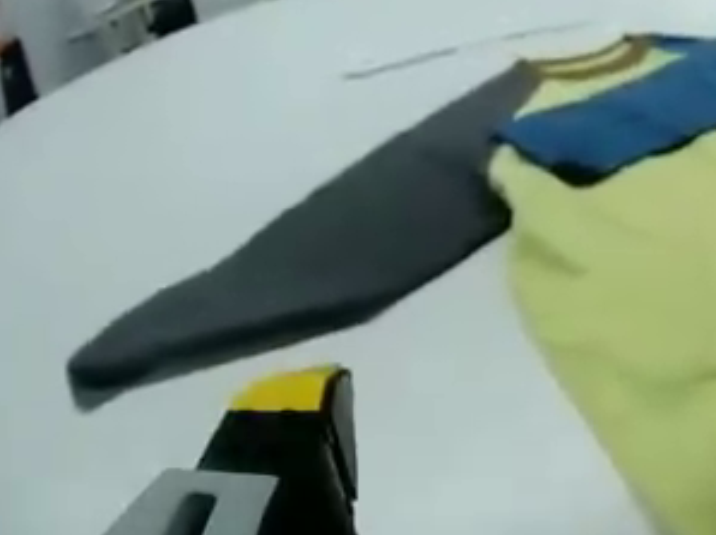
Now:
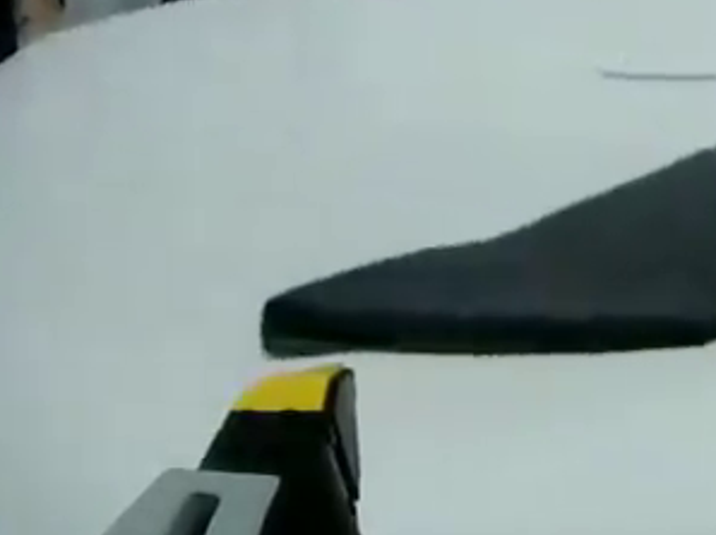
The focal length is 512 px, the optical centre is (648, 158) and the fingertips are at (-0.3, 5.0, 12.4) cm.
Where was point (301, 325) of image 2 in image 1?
[92, 376]
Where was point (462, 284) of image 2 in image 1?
[190, 310]
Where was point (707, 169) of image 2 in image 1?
[401, 148]
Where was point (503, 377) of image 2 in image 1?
[221, 385]
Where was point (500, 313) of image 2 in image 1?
[212, 327]
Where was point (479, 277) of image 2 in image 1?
[202, 300]
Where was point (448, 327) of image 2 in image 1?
[178, 349]
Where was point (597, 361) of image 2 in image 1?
[287, 354]
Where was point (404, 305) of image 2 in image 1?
[151, 340]
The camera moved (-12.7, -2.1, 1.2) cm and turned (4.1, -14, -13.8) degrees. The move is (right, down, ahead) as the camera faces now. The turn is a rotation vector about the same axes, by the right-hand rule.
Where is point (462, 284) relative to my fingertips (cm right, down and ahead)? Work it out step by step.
Match in image 1: (190, 310)
Lens distortion: too large to triangulate
Estimated depth ≈ 23.1 cm
Right of the camera ≈ -9.0 cm
Down from the camera ≈ 6.1 cm
Offset = (right, down, depth) − fingertips = (-9.0, 6.1, 23.1) − (-0.3, 5.0, 12.4) = (-8.7, 1.1, 10.7) cm
Would the fingertips close on that exact spot? no
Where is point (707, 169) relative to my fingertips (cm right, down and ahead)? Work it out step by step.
Match in image 1: (401, 148)
Lens distortion: too large to triangulate
Estimated depth ≈ 36.0 cm
Right of the camera = (x − centre x) × depth ÷ focal length = (707 − 648) × 36.0 ÷ 512 = 4.1 cm
Down from the camera = (y − centre y) × depth ÷ focal length = (169 − 158) × 36.0 ÷ 512 = 0.8 cm
Offset = (right, down, depth) − fingertips = (4.1, 0.8, 36.0) − (-0.3, 5.0, 12.4) = (4.4, -4.2, 23.6) cm
Would the fingertips close on that exact spot? no
